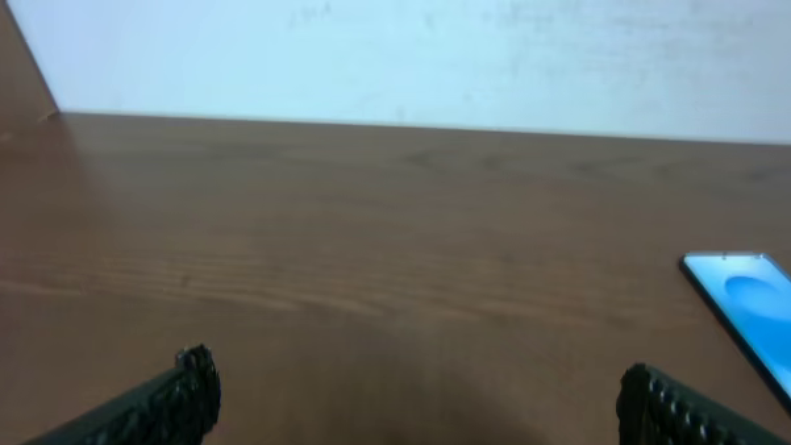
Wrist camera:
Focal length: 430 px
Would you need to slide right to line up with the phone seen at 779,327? Yes.
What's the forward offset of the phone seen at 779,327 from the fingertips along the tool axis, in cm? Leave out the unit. 16.5
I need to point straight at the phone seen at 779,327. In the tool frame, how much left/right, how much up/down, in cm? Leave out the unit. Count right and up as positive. (24.9, -11.2)
